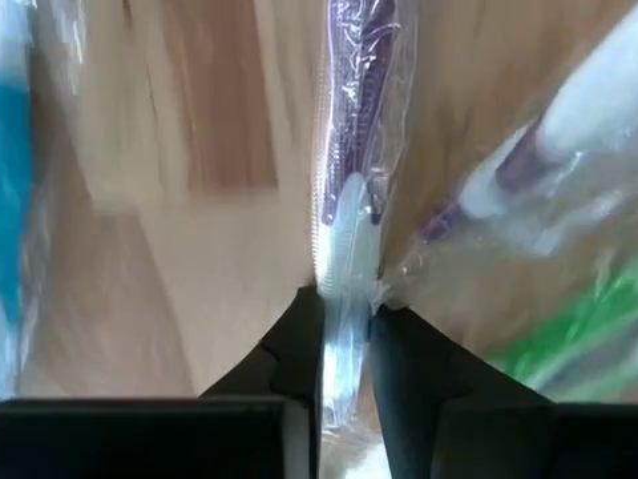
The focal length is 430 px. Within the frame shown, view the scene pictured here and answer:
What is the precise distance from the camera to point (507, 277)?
0.324 ft

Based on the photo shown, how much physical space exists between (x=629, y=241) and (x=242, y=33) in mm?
93

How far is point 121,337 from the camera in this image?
0.373 ft

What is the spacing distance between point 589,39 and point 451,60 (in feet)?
0.087

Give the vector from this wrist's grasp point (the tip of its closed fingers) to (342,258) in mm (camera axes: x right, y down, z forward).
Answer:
(-2, -16, -12)

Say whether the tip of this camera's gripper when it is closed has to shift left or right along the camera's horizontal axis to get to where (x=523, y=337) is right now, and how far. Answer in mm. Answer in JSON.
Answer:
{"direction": "right", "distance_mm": 43}

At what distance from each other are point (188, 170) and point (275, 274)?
0.106 ft

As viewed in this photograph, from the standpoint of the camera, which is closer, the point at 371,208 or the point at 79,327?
the point at 371,208

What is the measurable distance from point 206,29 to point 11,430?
7.6 centimetres

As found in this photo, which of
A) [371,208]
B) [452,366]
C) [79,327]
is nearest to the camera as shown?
[452,366]

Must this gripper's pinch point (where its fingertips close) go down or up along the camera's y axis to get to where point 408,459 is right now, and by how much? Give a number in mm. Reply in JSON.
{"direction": "down", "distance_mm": 18}

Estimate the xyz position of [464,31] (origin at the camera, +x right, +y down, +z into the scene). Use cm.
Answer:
(2.7, -3.9, 8.1)

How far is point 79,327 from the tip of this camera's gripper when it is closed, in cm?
7.1

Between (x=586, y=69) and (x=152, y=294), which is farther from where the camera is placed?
(x=152, y=294)

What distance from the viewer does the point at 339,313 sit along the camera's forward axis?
0.104 meters

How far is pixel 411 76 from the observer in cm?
8.1

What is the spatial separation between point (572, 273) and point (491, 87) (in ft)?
0.155

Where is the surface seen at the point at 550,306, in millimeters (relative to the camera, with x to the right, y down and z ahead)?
(55, 16, 103)

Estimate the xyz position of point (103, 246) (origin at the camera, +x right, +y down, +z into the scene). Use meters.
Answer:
(-0.052, 0.002, 0.102)

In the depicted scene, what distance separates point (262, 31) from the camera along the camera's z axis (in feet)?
0.272

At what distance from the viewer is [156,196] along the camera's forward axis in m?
0.098

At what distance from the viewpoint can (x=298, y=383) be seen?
6.3 centimetres

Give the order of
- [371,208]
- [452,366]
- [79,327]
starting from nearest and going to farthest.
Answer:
[452,366] → [371,208] → [79,327]

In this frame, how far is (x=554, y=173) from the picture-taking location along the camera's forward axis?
0.090 m

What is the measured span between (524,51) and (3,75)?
10.3cm

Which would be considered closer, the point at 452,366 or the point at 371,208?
the point at 452,366

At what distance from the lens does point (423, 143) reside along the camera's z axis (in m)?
0.086
